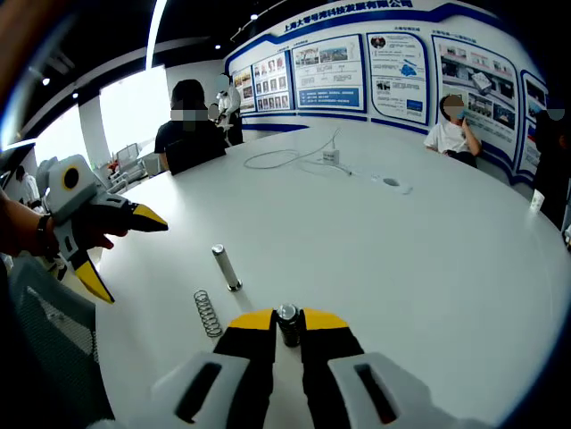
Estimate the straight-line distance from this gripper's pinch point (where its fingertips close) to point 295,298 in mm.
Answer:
50

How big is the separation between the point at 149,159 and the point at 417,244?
90.64 inches

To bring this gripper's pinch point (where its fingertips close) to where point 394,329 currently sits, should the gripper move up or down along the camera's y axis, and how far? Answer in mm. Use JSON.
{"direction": "down", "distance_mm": 37}

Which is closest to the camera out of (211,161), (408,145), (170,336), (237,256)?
(170,336)

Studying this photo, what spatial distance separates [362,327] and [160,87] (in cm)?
493.0

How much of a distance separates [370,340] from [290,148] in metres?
0.63

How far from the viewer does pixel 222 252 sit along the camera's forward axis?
0.508 ft

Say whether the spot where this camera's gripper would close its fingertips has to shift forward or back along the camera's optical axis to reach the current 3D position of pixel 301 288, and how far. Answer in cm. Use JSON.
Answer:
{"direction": "forward", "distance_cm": 5.8}

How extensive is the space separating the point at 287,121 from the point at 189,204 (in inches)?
121.25

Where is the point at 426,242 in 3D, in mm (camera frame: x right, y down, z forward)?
(193, 31, 212)

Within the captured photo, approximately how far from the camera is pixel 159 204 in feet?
1.26

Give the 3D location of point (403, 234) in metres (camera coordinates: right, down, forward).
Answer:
(0.163, 0.020, 0.231)

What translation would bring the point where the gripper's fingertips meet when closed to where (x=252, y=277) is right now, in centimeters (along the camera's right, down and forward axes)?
(-4.5, 0.2, 7.3)

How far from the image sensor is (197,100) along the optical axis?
0.70 meters

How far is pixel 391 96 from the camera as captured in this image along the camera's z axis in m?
1.49

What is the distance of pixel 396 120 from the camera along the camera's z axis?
1.60 m

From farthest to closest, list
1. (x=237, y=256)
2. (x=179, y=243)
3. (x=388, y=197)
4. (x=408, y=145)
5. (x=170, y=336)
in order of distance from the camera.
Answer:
(x=408, y=145) > (x=388, y=197) > (x=179, y=243) > (x=237, y=256) > (x=170, y=336)

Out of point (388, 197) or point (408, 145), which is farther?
point (408, 145)

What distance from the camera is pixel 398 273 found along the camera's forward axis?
0.18 meters

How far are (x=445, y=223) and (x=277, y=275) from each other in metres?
0.29

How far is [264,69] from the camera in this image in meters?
2.61

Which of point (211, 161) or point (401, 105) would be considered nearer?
point (211, 161)

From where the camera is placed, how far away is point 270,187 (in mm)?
381

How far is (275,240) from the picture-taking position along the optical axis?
24.7 centimetres

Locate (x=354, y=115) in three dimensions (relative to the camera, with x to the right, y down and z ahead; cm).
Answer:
(82.0, -130.3, 198.1)

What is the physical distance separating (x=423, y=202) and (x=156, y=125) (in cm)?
469.6
